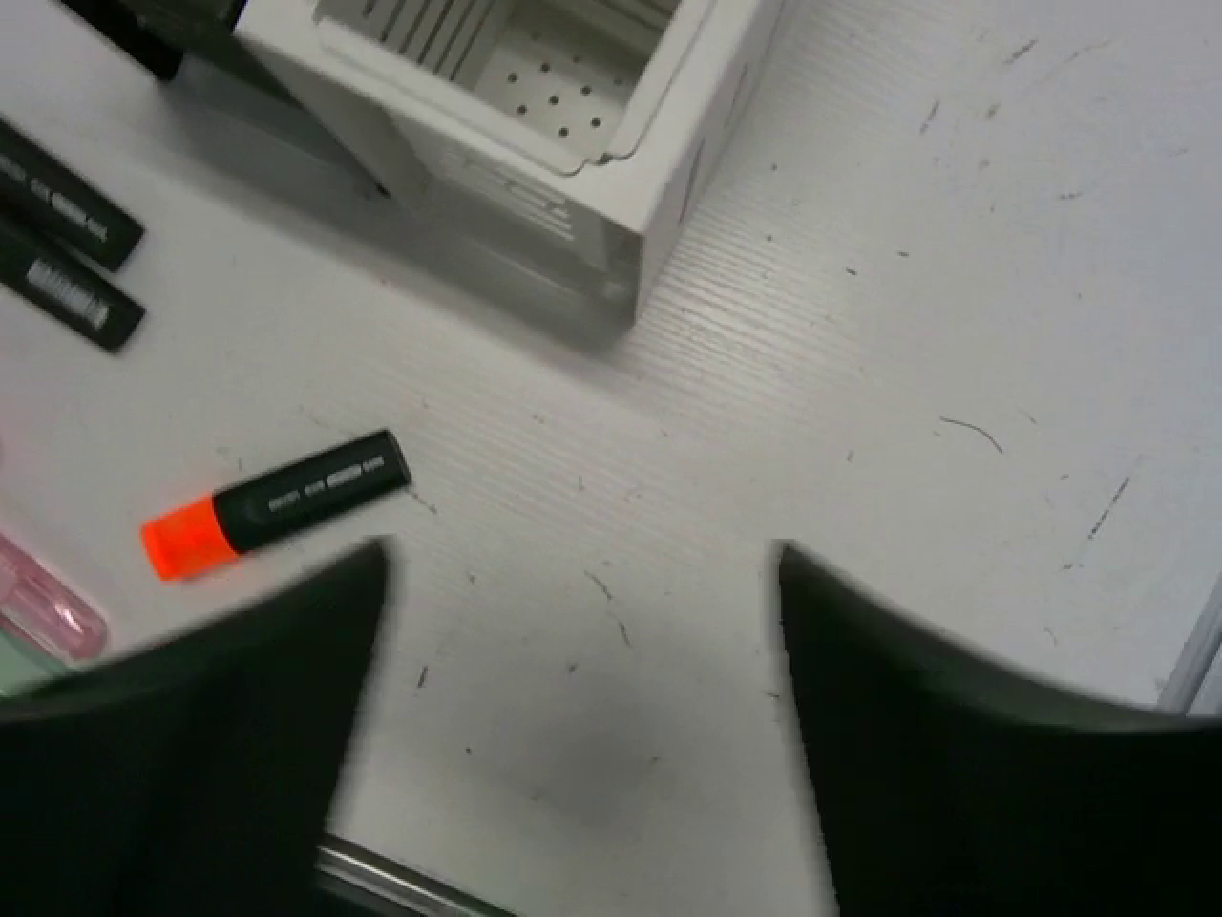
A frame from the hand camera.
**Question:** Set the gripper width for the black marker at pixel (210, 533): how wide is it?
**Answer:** The estimated width of the black marker at pixel (210, 533) is 0.024 meters.

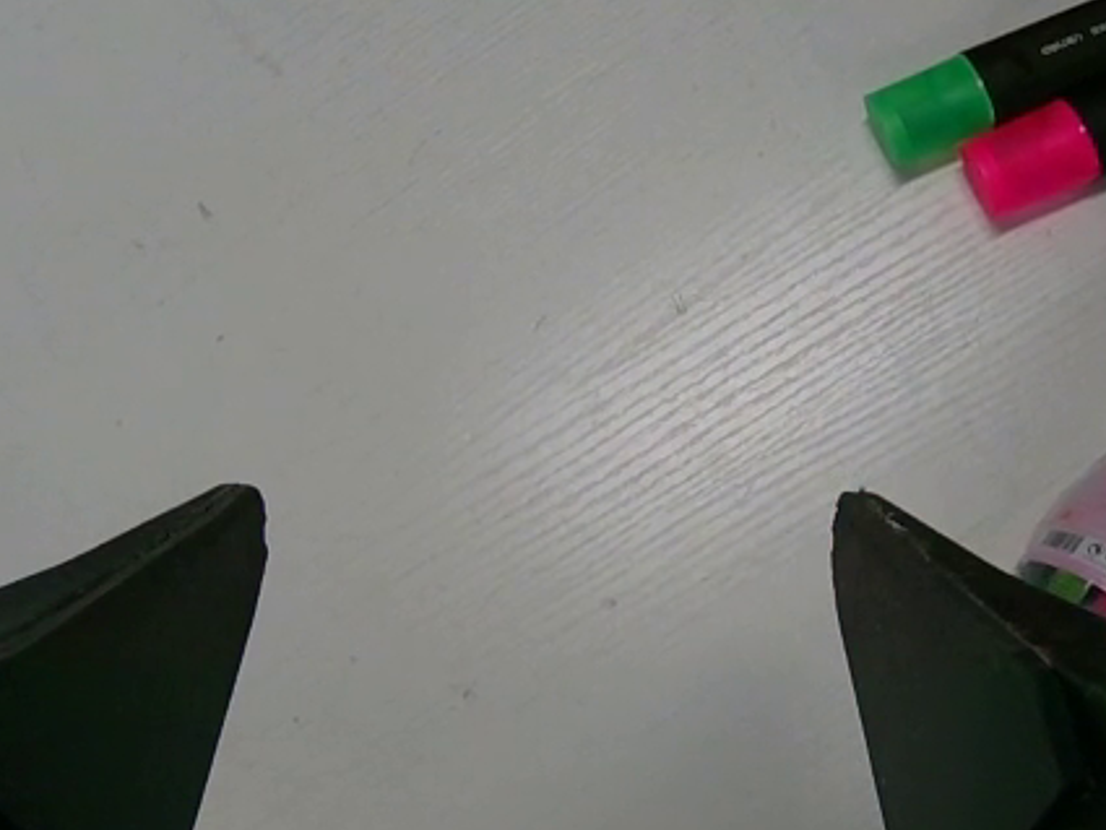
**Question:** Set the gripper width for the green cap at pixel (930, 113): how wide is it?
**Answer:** The estimated width of the green cap at pixel (930, 113) is 0.034 meters.

